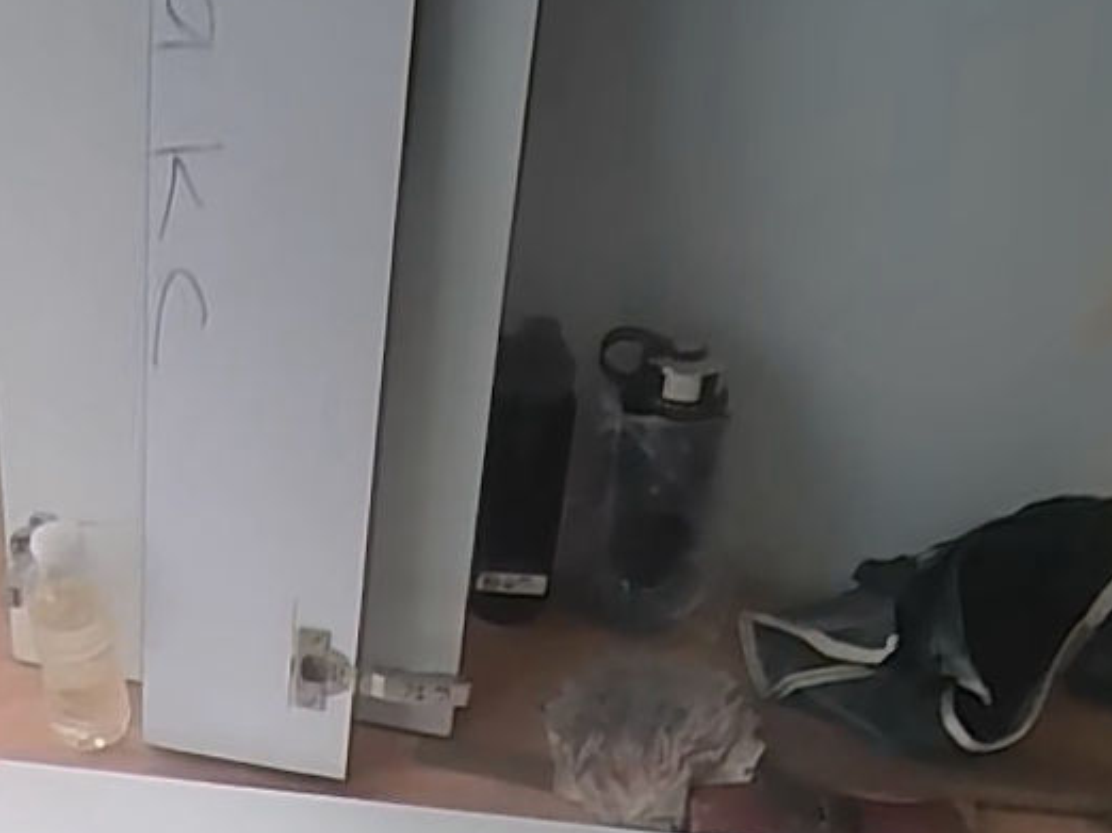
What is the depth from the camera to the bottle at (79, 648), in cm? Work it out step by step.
Edge pixels: (53, 518), (99, 750)
Actual size across the view ≈ 16.5 cm
Apparent size = √((99 − 53)² + (750 − 518)²) = 237 px
Focal length ≈ 1200 px
Distance from the camera = focal length × actual size ÷ apparent size = 1200 × 16.5 ÷ 237 = 83.5 cm
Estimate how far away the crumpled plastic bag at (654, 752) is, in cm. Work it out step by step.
Edge pixels: (548, 741), (763, 741)
Actual size across the view ≈ 16.4 cm
Apparent size = 763 − 548 = 215 px
Distance from the camera = focal length × actual size ÷ apparent size = 1200 × 16.4 ÷ 215 = 91.5 cm
